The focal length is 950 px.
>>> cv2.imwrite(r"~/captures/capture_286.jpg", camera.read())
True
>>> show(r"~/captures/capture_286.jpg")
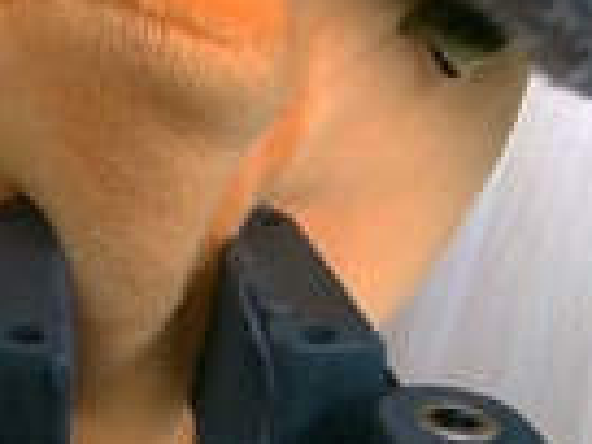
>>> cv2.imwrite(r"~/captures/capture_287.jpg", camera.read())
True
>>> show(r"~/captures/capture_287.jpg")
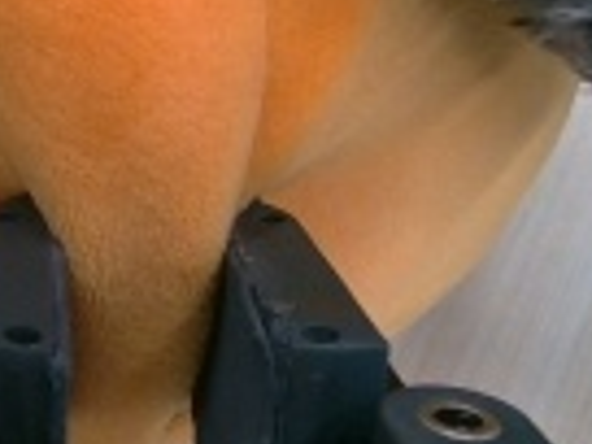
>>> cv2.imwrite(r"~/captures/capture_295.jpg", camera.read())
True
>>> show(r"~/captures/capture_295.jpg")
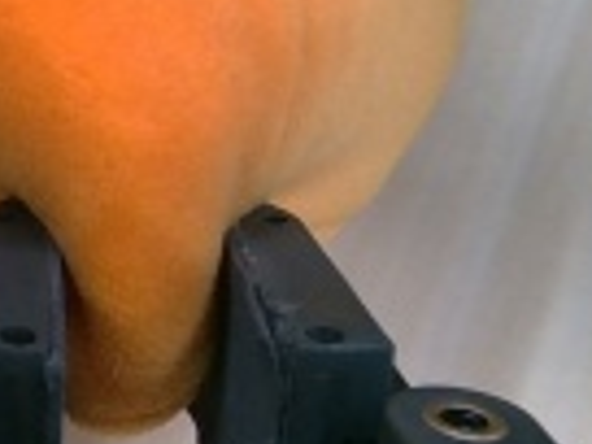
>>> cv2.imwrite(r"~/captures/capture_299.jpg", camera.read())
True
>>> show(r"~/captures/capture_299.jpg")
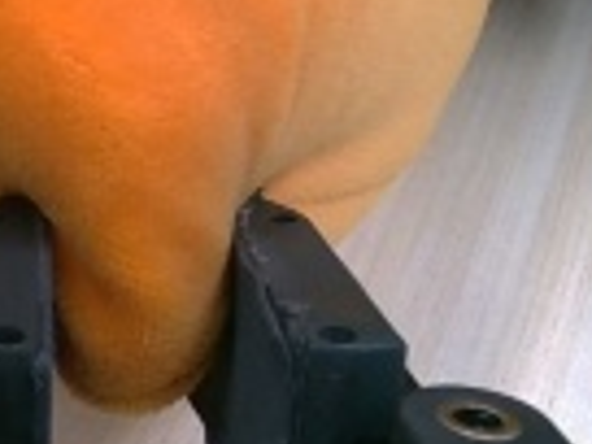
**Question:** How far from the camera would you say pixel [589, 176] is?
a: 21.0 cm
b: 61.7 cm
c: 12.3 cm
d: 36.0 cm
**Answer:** a

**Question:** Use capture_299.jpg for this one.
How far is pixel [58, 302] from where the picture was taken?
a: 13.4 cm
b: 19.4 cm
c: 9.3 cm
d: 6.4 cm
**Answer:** c

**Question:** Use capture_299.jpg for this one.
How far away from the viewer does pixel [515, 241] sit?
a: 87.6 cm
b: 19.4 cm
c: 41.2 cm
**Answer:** b

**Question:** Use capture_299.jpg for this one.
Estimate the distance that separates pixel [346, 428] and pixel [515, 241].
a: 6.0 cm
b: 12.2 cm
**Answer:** b

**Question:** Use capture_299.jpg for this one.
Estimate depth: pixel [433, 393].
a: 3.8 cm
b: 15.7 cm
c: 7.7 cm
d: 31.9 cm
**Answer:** c

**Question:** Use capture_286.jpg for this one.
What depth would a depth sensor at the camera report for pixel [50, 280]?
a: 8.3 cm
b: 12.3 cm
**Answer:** a

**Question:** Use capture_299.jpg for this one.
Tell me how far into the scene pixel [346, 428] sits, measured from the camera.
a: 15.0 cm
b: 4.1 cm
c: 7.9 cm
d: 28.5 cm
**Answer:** c

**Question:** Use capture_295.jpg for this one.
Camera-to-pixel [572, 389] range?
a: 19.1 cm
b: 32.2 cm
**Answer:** a

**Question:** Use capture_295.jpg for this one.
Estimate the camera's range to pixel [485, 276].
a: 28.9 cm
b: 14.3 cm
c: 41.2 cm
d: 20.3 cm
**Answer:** d

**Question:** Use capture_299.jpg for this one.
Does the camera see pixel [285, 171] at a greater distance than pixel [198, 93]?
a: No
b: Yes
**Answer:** b

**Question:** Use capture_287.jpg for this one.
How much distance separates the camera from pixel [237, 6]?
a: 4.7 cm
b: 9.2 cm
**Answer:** b

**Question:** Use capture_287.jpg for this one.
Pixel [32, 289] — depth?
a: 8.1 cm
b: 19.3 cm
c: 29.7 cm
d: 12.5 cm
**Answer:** a

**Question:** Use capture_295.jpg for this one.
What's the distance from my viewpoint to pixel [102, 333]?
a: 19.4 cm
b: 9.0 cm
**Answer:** b

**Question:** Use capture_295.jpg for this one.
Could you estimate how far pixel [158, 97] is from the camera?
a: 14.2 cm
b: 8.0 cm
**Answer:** b

